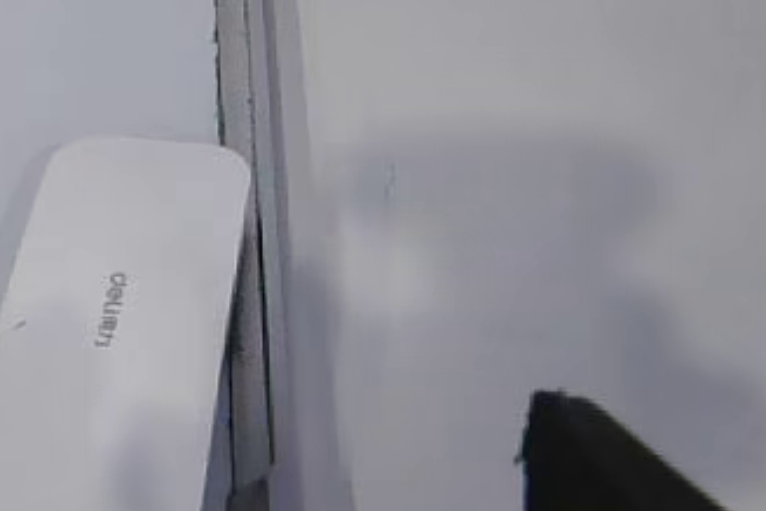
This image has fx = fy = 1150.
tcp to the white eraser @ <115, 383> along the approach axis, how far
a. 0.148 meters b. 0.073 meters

a

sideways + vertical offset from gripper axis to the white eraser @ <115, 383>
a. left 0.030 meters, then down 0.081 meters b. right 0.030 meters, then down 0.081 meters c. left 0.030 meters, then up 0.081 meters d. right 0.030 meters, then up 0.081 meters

a

